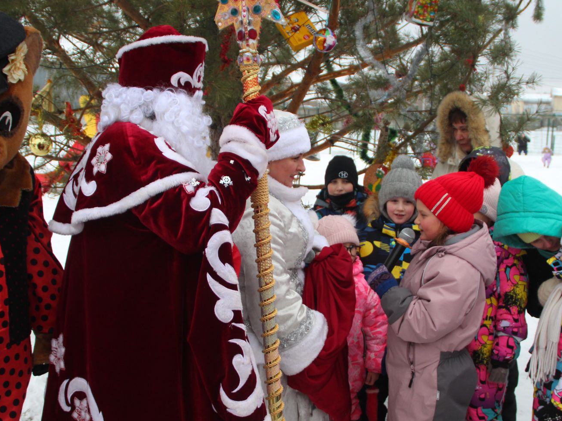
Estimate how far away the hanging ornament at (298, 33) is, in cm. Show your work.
Opposite edges: (289, 15), (308, 45)
Real size ~ 16.3 cm
Size in pixels = sqrt((308 - 289)**2 + (45 - 15)**2) = 36 px
Focal length ~ 570 px
Depth = focal length * real size / size in pixels = 570 * 16.3 / 36 = 258.1 cm
